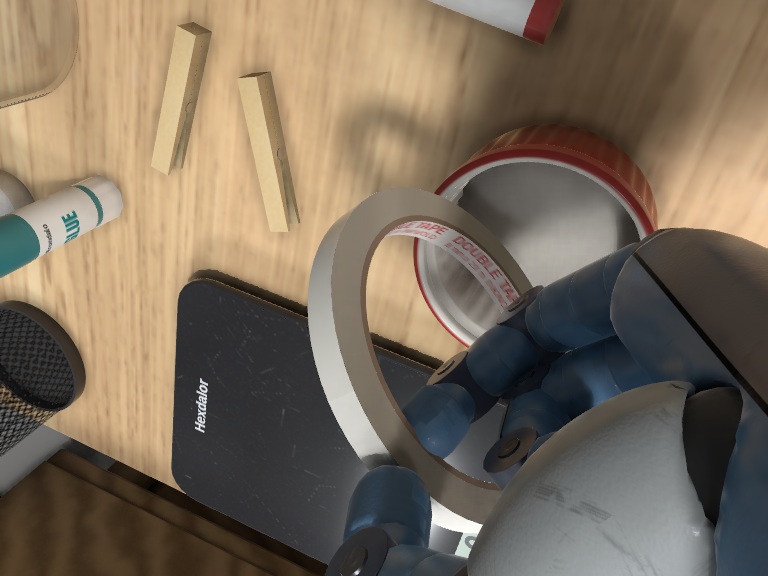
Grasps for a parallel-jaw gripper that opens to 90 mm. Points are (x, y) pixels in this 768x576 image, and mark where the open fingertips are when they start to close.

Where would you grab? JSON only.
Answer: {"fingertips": [[155, 84], [215, 117]]}

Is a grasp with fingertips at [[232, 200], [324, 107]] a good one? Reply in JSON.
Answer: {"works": true}

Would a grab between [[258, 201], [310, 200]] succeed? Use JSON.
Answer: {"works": true}

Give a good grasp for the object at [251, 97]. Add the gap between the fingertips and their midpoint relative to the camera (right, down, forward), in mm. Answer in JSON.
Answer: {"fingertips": [[244, 153], [306, 151]], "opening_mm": 34, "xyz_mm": [-51, -63, 320]}

